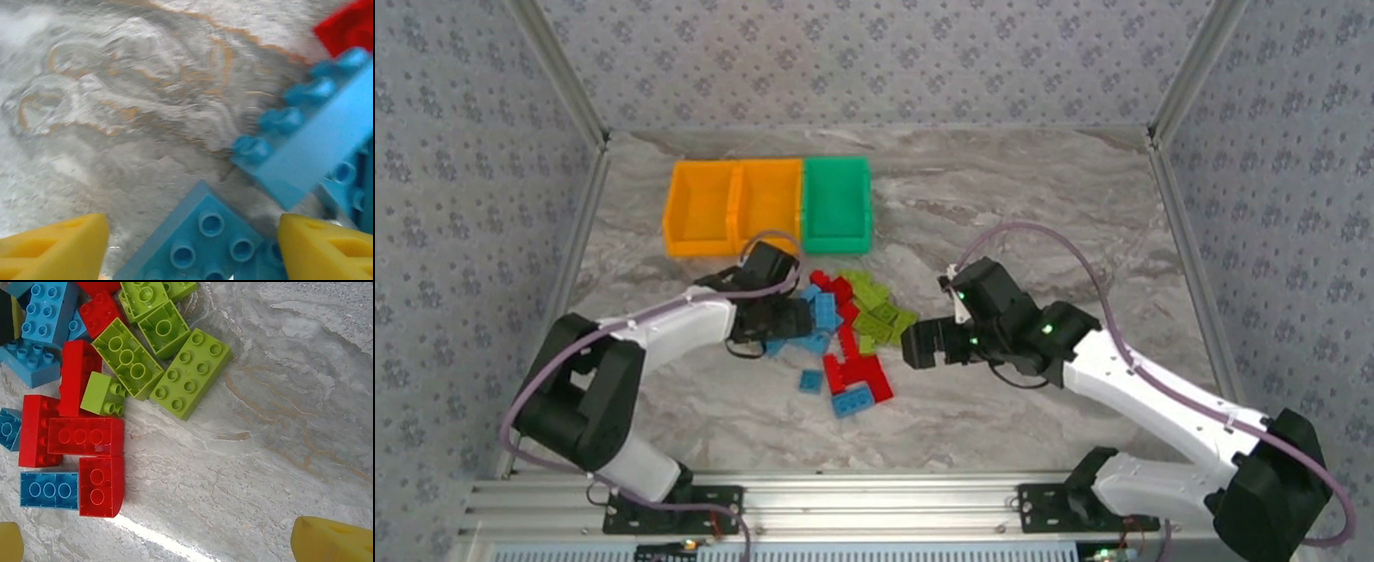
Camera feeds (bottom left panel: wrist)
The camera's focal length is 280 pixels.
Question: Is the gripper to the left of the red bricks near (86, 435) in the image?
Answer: no

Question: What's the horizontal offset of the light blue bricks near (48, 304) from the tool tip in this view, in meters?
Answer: 0.089 to the left

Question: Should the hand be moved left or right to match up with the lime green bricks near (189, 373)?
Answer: right

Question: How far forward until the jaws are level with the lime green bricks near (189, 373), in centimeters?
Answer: 13.4

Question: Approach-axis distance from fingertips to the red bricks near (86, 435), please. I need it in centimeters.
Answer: 13.8

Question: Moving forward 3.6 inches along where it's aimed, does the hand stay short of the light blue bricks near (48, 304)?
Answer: yes

